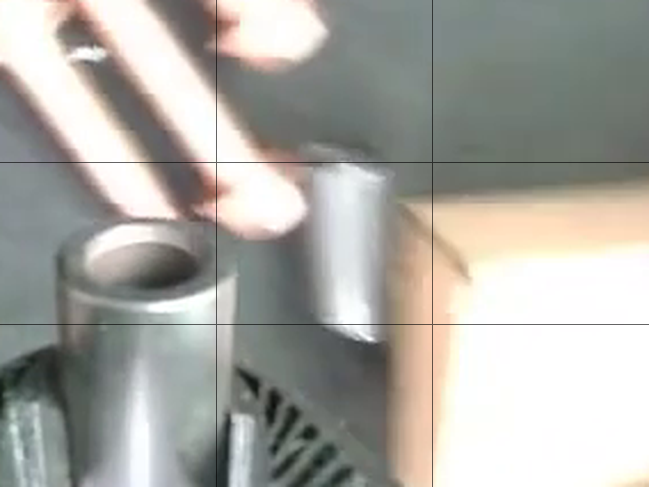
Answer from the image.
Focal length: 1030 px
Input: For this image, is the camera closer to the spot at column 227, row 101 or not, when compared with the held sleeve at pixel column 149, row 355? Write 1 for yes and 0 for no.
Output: 0
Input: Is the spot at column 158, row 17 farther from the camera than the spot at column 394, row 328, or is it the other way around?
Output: The spot at column 394, row 328.
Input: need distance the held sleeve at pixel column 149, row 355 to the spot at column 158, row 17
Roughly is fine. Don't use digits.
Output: Eleven centimetres.
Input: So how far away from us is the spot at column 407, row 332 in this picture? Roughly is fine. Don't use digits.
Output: Twenty-three centimetres.
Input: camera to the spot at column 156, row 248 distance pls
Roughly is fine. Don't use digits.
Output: Twelve centimetres.
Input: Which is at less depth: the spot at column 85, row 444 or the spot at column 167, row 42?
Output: The spot at column 85, row 444.
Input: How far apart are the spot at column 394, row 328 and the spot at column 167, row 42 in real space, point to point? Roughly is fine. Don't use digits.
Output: Eight centimetres.
